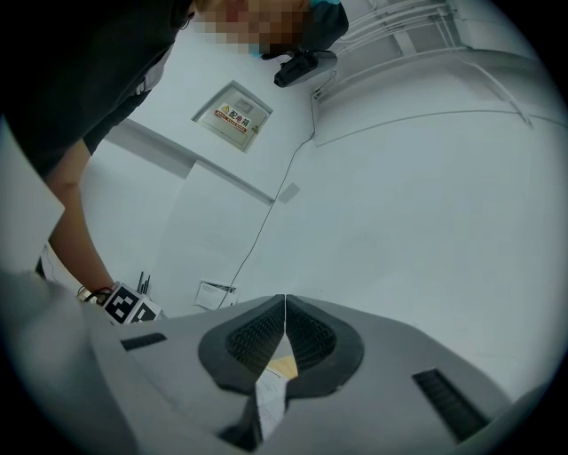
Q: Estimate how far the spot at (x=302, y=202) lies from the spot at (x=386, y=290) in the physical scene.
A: 30.5 inches
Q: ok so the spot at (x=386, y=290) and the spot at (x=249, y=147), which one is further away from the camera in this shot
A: the spot at (x=249, y=147)
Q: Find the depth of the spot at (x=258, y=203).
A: 41.6 inches
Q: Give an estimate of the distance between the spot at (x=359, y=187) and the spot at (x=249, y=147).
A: 32.9 inches
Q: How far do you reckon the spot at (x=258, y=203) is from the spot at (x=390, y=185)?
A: 35.3 inches
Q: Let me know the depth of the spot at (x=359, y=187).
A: 26.9 inches
